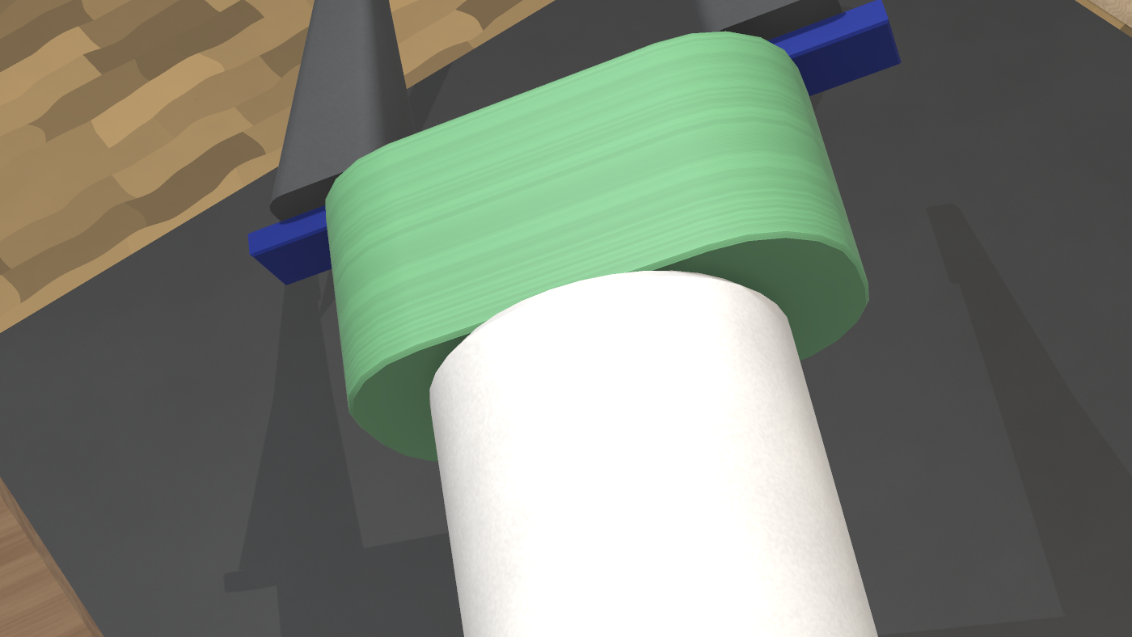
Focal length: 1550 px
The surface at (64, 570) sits 498 millimetres from the camera.
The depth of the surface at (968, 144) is 593 millimetres.
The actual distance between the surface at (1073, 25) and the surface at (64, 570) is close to 437 millimetres.
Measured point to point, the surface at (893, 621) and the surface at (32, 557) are 255 millimetres apart.
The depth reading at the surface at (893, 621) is 480 millimetres.
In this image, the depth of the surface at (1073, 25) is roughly 628 millimetres.
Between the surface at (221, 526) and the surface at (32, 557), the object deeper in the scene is the surface at (221, 526).
